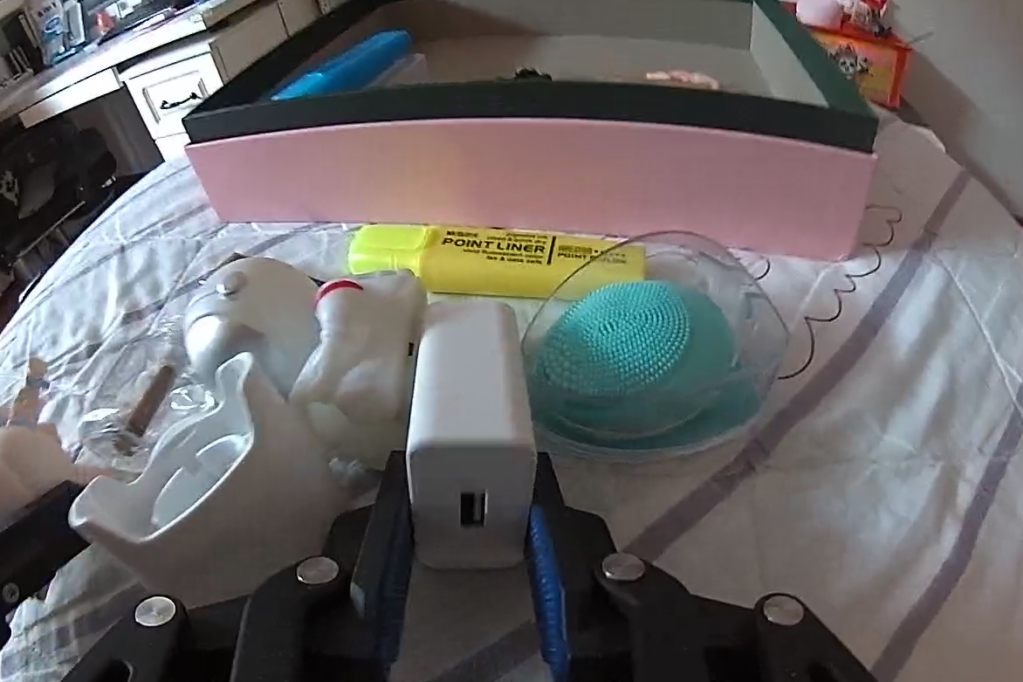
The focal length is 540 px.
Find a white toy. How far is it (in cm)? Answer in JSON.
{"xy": [351, 389], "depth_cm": 10.9}
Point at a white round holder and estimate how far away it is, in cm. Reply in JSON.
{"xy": [239, 495], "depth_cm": 9.3}
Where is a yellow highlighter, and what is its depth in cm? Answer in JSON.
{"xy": [453, 259], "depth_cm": 17.1}
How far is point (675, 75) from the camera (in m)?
0.216
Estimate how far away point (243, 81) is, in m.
0.231
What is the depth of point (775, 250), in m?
0.166
